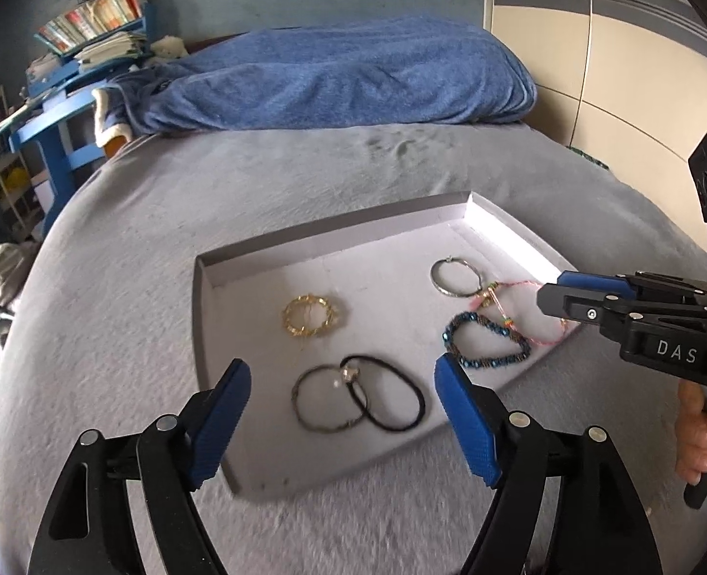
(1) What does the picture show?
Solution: A shallow white box holding several bracelets and bands sits on a grey-covered bed, with black and blue gripper jaws in the foreground.
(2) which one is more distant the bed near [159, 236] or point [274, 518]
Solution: the bed near [159, 236]
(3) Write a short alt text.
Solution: Bracelets in an open white box on a bed, seen past gripper jaws.
